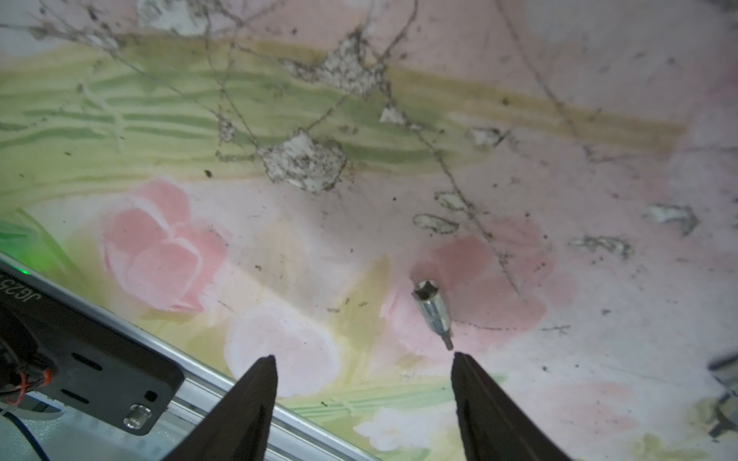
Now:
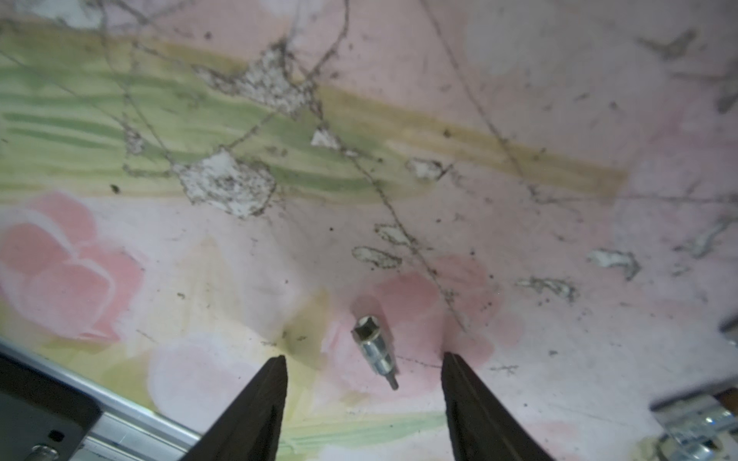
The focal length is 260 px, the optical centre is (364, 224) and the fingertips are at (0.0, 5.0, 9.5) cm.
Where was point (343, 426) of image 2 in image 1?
[398, 389]
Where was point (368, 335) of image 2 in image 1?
[426, 296]
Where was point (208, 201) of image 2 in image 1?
[286, 179]
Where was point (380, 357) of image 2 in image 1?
[438, 317]
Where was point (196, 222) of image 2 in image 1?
[275, 199]
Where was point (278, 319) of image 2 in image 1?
[342, 286]
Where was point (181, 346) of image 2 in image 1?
[255, 314]
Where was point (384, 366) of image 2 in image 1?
[443, 325]
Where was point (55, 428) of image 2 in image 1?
[151, 389]
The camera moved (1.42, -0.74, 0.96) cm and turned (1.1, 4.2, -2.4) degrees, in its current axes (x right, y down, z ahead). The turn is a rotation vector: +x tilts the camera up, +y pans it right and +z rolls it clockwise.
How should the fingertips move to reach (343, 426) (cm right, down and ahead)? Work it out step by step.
In image 1: (398, 389)
Lens distortion: small
With the camera's turn undone = (398, 389) rotated by (-1.1, -4.2, 2.4) degrees = (372, 396)
Shift in y = 396 − 426 = -30 px
Pixels from centre = 396 − 224 = 172 px
Depth = (focal length × move down − pixels from centre × move ahead) ÷ shift = (260 × (-0.74) − 172 × 0.96) ÷ (-30) = (-192.4 − 165.12) ÷ (-30) = -357.52 ÷ (-30) = 11.9 cm
Right of the camera ≈ -0.9 cm
Down from the camera ≈ 8.7 cm
Offset = (right, down, depth) − fingertips = (-0.9, 8.7, 11.9) − (0.0, 5.0, 9.5) = (-0.9, 3.7, 2.4) cm
Between the fingers? no
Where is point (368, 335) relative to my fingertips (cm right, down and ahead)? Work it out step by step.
In image 1: (426, 296)
Lens distortion: small
With the camera's turn undone = (426, 296) rotated by (-1.1, -4.2, 2.4) degrees = (403, 302)
Shift in x = 403 − 368 = 35 px
Pixels from centre = 403 − 364 = 39 px
Depth = (focal length × move right − pixels from centre × move ahead) ÷ shift = (260 × 1.42 − 39 × 0.96) ÷ 35 = (369.2 − 37.44) ÷ 35 = 331.76 ÷ 35 = 9.5 cm
Right of the camera ≈ 0.1 cm
Down from the camera ≈ 3.8 cm
Offset = (right, down, depth) − fingertips = (0.1, 3.8, 9.5) − (0.0, 5.0, 9.5) = (0.1, -1.2, 0.0) cm
Between the fingers? maybe
